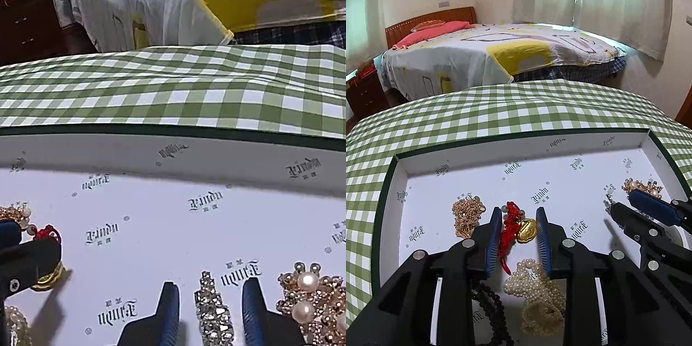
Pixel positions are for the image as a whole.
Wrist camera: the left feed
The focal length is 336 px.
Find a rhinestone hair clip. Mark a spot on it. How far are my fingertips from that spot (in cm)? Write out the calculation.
Where the fingertips would meet: at (210, 302), depth ≈ 12.9 cm
Rhinestone hair clip: at (214, 330), depth ≈ 13.3 cm
Forward = object depth - fingertip depth = 13.3 - 12.9 = 0.4 cm
Right of the fingertips ≈ 0.2 cm
Down from the fingertips ≈ 1.3 cm
Straight-line distance = √(forward² + right² + down²) = √(0.4² + 0.2² + 1.3²) = 1.4 cm
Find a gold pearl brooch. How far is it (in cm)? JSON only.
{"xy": [328, 315], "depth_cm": 12.1}
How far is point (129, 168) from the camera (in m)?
0.198
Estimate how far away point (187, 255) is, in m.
0.159
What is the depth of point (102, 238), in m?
0.170
